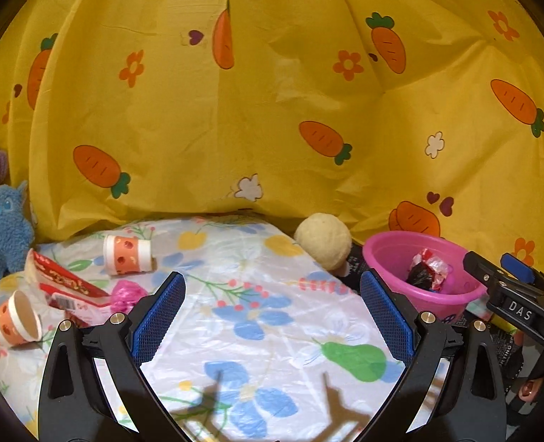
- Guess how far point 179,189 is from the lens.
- approximately 42 cm
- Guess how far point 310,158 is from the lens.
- approximately 55 cm
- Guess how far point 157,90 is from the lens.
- approximately 31 cm
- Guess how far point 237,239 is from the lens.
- approximately 42 cm
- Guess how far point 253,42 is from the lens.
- approximately 38 cm
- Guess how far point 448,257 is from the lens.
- approximately 33 cm
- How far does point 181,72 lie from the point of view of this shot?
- approximately 29 cm
